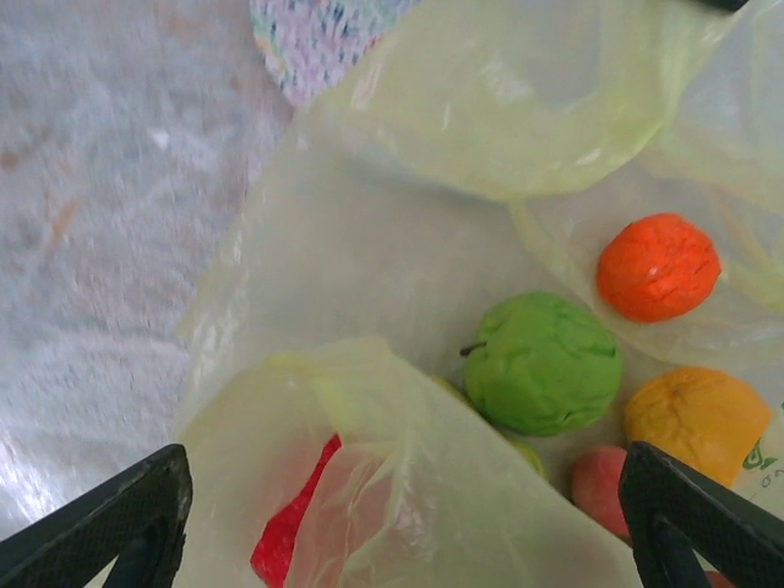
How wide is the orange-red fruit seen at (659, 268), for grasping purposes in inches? 2.4 inches or so.
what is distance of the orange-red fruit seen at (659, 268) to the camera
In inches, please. Close to 10.2 inches.
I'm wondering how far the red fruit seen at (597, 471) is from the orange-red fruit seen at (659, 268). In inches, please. Straight line: 4.4 inches.
